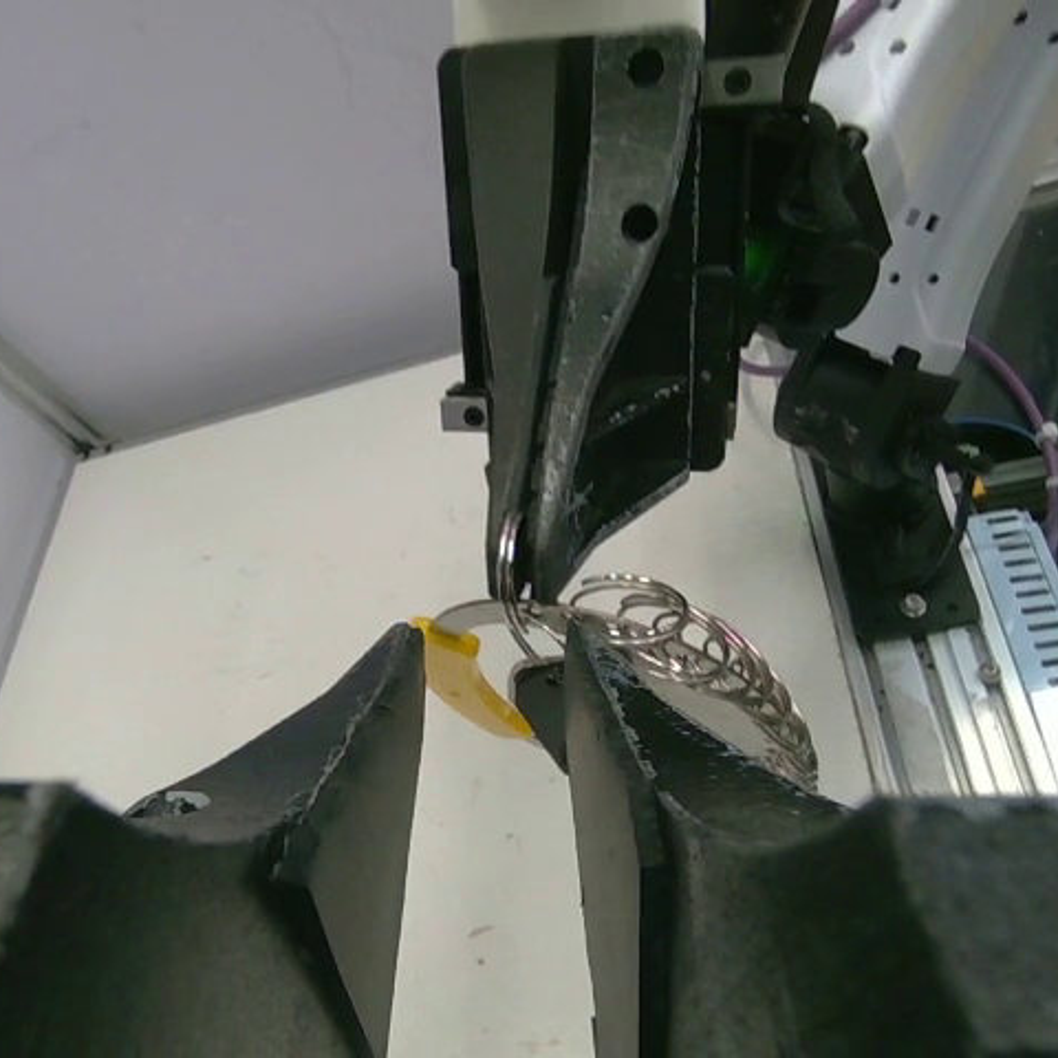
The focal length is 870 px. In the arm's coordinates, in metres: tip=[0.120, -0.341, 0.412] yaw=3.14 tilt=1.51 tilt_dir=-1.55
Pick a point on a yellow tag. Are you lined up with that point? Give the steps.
Yellow tag: pixel (455, 673)
Where the gripper would land, going straight down: (533, 688)
Offset right in the picture ≈ -0.022 m
Offset up in the picture ≈ 0.013 m
Picture right, in the arm's axes = (cos(yaw), sin(yaw)) = (cos(3.14), sin(3.14)) = (-1.000, 0.002)
Picture up, in the arm's axes = (-sin(yaw), cos(yaw)) = (-0.002, -1.000)
Move = offset right × picture right + offset up × picture up = -0.022 × (-1.000, 0.002) + 0.013 × (-0.002, -1.000) = (0.022, -0.013) m
Target = tip + move = (0.120, -0.341) + (0.022, -0.013) = (0.142, -0.354) m
Length of the move = √(0.022² + (-0.013)²) = 0.026 m
Lined up (within 0.02 m)? 0.026 ≥ 0.02, so no
